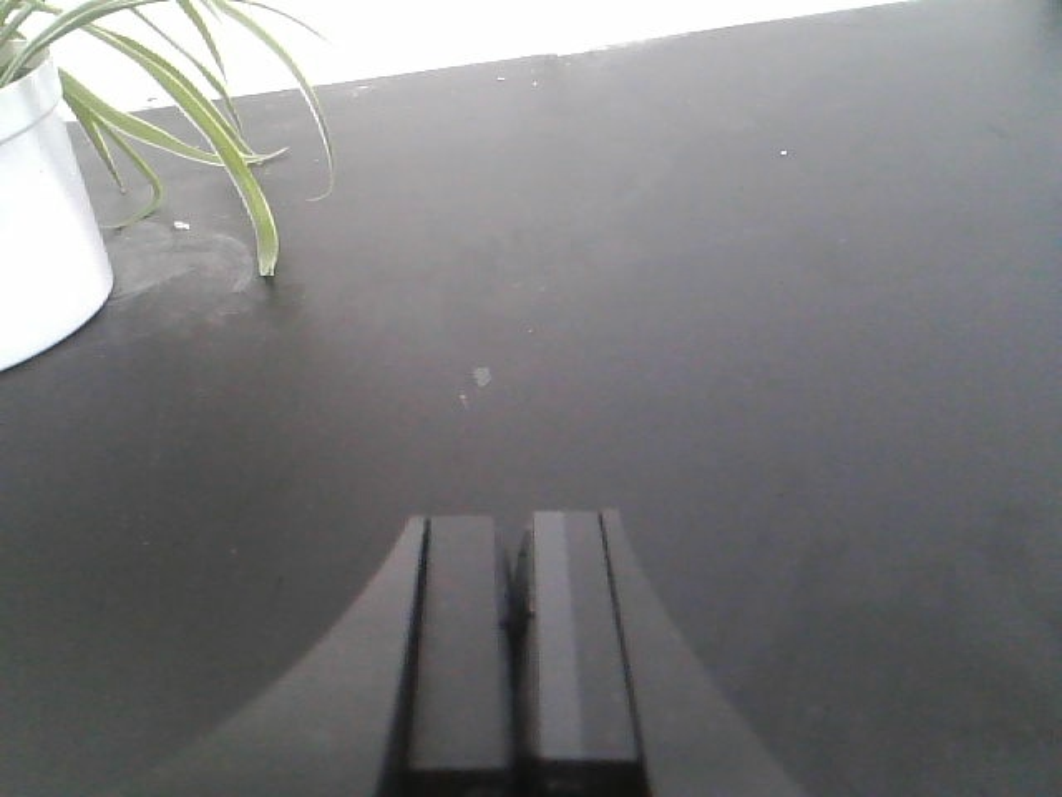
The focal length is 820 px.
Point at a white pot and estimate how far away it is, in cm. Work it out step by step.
Position in the image: (57, 278)
Endpoints: (56, 73), (56, 342)
Size in pixels = 342 - 73 = 269 px
Physical size ~ 13.8 cm
Distance = focal length * physical size / size in pixels = 820 * 13.8 / 269 = 42.1 cm
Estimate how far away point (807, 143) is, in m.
0.524
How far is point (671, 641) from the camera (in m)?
0.089
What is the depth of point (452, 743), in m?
0.080
